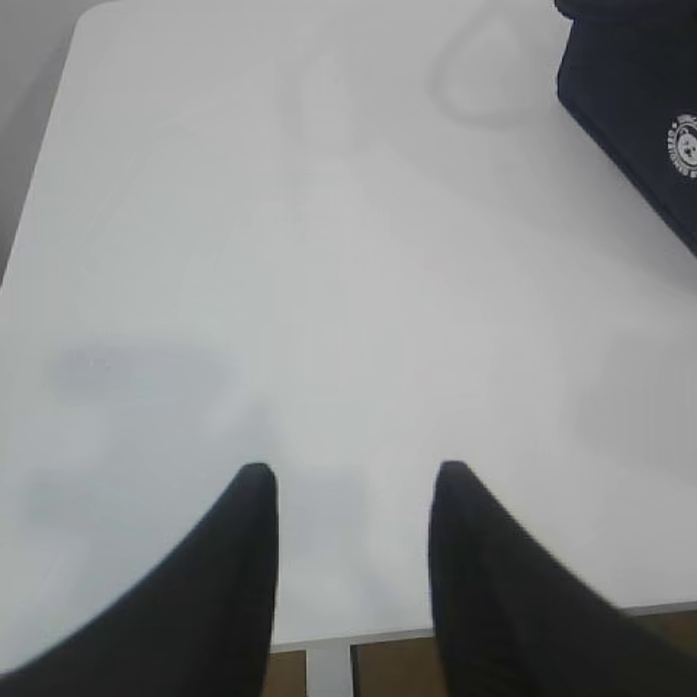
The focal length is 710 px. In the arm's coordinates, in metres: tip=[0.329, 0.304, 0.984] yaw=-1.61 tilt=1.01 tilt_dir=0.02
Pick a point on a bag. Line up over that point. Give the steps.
Bag: pixel (684, 87)
Going straight down, the gripper lands: below the image
Gap right in the image ≈ 0.167 m
Gap up in the image ≈ 0.287 m
Image right, in the arm's axes = (cos(yaw), sin(yaw)) = (cos(-1.61), sin(-1.61)) = (-0.039, -0.999)
Image up, in the arm's axes = (-sin(yaw), cos(yaw)) = (0.999, -0.039)
Move = gap right × image right + gap up × image up = 0.167 × (-0.039, -0.999) + 0.287 × (0.999, -0.039) = (0.280, -0.178) m
Goal = tip + move = (0.329, 0.304) + (0.280, -0.178) = (0.609, 0.126) m
Distance to move = √(0.280² + (-0.178)²) = 0.332 m
Lined up already (within 0.02 m)? 0.332 ≥ 0.02, so no
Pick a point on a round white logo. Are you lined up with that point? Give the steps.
Round white logo: pixel (689, 137)
Going straight down, the gripper lands: below the image
Gap right in the image ≈ 0.171 m
Gap up in the image ≈ 0.273 m
Image right, in the arm's axes = (cos(yaw), sin(yaw)) = (cos(-1.61), sin(-1.61)) = (-0.039, -0.999)
Image up, in the arm's axes = (-sin(yaw), cos(yaw)) = (0.999, -0.039)
Move = gap right × image right + gap up × image up = 0.171 × (-0.039, -0.999) + 0.273 × (0.999, -0.039) = (0.266, -0.181) m
Goal = tip + move = (0.329, 0.304) + (0.266, -0.181) = (0.595, 0.123) m
Distance to move = √(0.266² + (-0.181)²) = 0.322 m
Lined up (within 0.02 m)? 0.322 ≥ 0.02, so no
